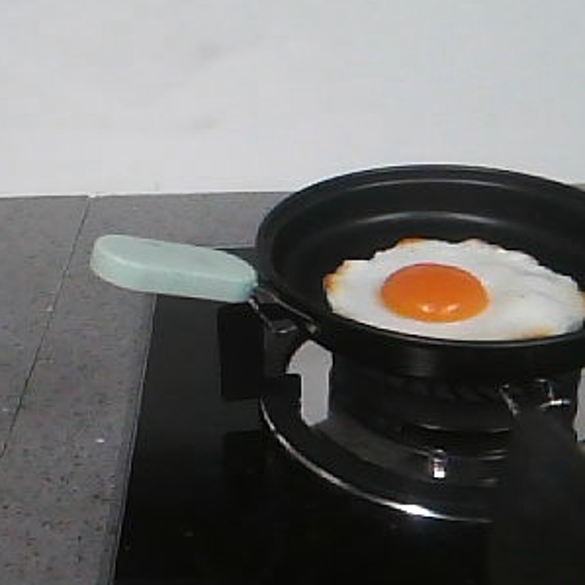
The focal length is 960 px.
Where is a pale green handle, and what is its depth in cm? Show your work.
Pixel: (145, 265)
Edges: (93, 257), (257, 281)
Size in pixels = √((257 - 93)² + (281 - 257)²) = 166 px
Actual size ≈ 6.4 cm
Distance from the camera = focal length × actual size / size in pixels = 960 × 6.4 / 166 = 37.0 cm
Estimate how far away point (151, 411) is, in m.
0.460
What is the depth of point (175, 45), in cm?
64.9
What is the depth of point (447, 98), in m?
0.663
